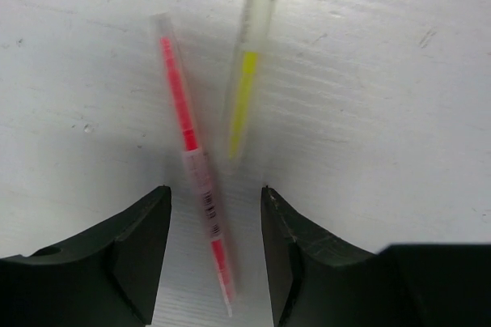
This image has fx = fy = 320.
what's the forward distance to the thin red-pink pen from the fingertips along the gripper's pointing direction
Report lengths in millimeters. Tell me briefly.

11 millimeters or so.

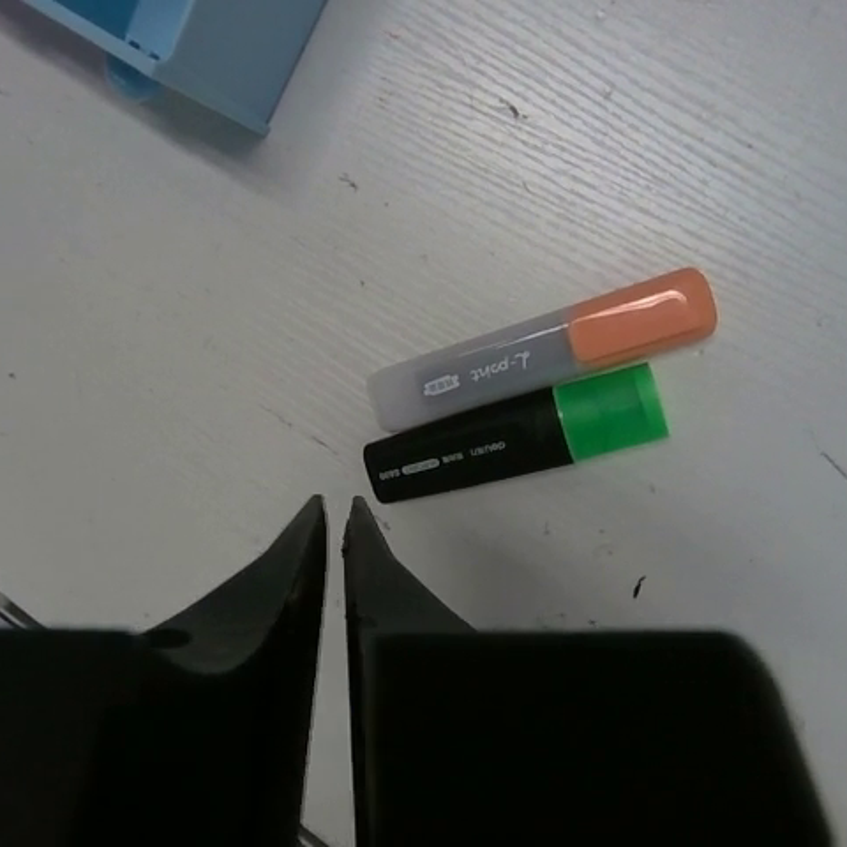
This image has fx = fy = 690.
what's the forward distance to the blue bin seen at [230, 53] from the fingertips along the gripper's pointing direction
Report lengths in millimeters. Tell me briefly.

145 millimeters or so.

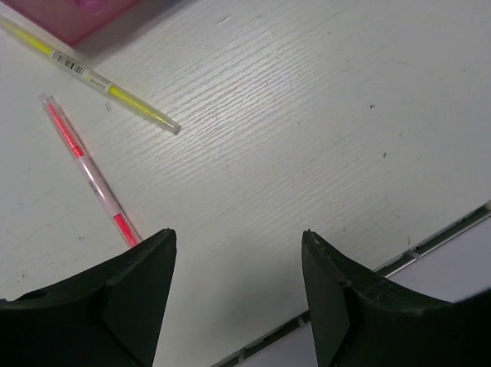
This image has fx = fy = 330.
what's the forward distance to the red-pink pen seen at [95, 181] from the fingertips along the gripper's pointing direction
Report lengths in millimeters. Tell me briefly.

77 millimeters or so.

